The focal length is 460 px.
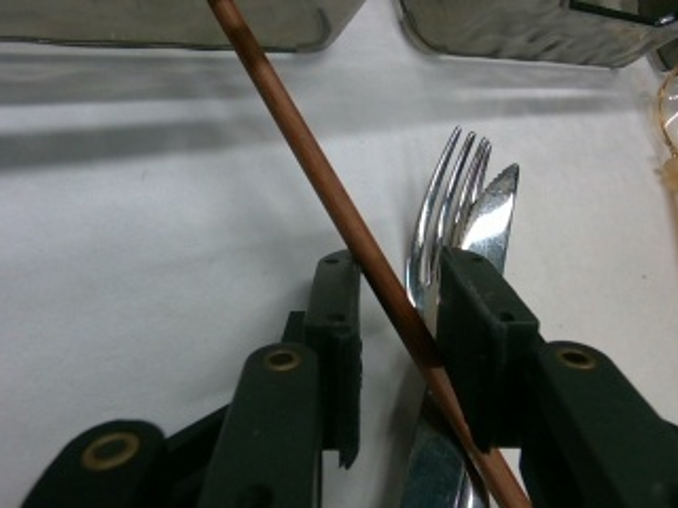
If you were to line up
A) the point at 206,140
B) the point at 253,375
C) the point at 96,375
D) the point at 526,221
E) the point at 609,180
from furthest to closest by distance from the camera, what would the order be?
the point at 609,180, the point at 526,221, the point at 206,140, the point at 96,375, the point at 253,375

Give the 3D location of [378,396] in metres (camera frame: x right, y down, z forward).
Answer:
(0.010, 0.035, 0.111)

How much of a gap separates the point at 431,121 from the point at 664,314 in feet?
0.445

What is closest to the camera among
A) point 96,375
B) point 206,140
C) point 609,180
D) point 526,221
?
point 96,375

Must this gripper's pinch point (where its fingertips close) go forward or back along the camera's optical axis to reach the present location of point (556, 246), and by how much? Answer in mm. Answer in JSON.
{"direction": "forward", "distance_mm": 49}

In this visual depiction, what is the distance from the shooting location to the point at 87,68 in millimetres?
96

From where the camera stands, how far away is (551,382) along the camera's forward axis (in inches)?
2.39

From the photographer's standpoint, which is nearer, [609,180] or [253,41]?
[253,41]

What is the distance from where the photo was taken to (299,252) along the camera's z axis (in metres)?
0.110

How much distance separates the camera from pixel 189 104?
0.106 metres

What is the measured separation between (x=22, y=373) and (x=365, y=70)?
0.367 ft

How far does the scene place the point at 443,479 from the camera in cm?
8.7

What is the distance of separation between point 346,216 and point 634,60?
0.212 metres

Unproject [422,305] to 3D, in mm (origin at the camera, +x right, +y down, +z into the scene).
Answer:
(20, 12, 110)

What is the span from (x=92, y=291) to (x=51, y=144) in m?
0.029

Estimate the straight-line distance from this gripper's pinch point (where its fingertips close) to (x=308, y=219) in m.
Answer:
0.028

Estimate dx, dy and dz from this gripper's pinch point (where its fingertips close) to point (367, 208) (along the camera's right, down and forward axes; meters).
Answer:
(-0.008, -0.020, 0.011)

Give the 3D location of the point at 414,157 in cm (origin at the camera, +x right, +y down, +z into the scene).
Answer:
(2.3, -2.9, 13.7)

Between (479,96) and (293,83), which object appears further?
(479,96)

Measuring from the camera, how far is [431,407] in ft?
0.310

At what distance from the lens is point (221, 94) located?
0.362 ft

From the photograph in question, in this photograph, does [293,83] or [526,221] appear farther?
[526,221]

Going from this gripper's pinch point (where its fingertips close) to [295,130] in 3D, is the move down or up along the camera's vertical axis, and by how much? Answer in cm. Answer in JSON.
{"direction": "up", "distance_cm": 3.1}

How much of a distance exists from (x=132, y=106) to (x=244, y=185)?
0.028 meters

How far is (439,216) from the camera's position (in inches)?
5.04

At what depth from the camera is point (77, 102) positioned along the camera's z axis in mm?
94

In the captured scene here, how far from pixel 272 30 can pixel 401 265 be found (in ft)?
0.217
